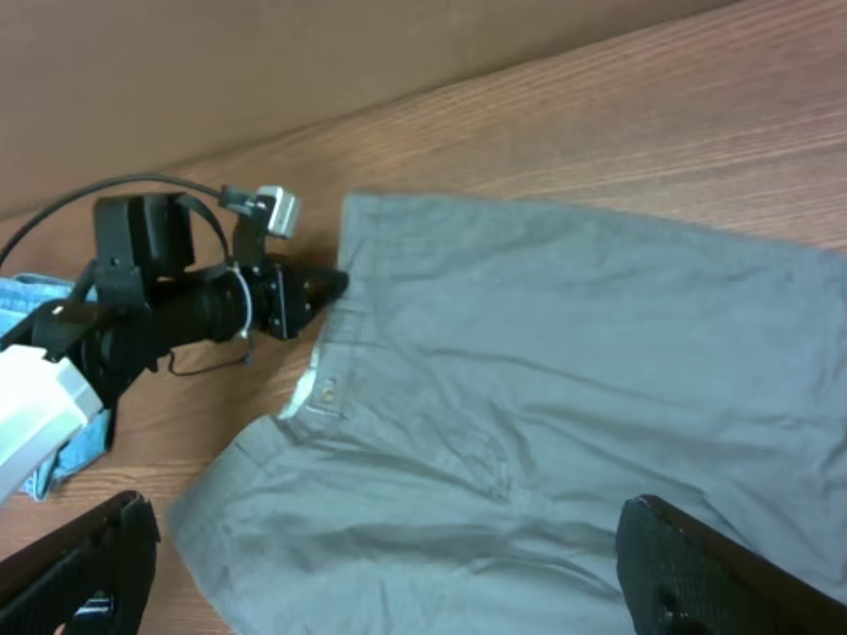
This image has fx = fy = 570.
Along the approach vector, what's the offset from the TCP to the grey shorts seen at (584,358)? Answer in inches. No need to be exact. 14 in
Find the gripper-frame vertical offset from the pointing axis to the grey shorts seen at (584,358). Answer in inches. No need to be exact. down by 6 in
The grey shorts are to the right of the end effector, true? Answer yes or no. yes
